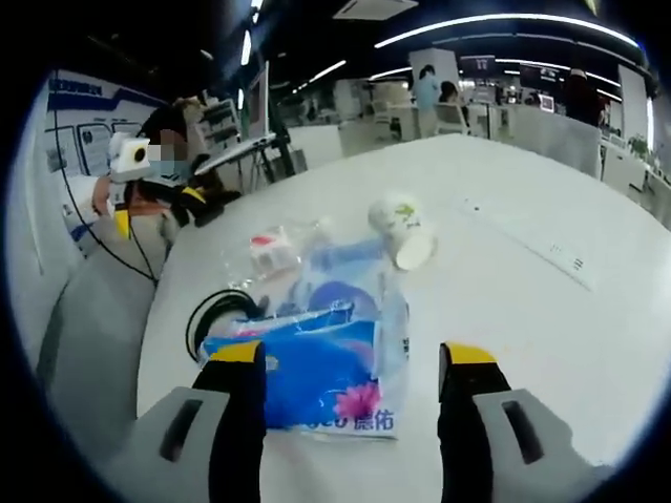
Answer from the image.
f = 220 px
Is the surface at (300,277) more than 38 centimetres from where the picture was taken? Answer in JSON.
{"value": false}
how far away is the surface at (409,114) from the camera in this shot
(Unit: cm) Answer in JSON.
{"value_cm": 344.2}
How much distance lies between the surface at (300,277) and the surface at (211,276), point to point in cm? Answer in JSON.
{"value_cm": 18.2}
